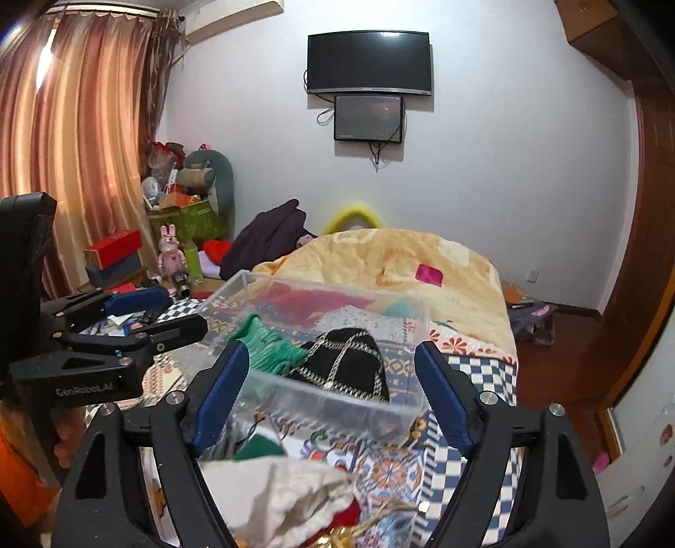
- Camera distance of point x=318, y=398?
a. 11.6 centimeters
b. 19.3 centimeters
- b
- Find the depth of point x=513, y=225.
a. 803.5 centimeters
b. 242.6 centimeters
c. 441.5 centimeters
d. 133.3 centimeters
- d
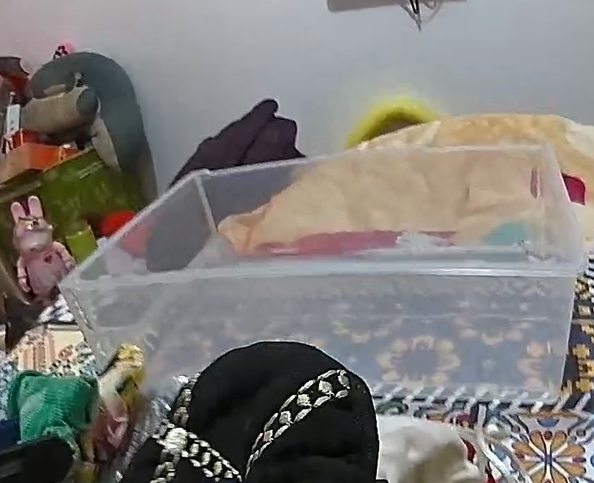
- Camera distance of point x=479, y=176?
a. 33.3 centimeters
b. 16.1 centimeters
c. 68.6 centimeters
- a
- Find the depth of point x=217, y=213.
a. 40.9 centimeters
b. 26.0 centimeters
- a
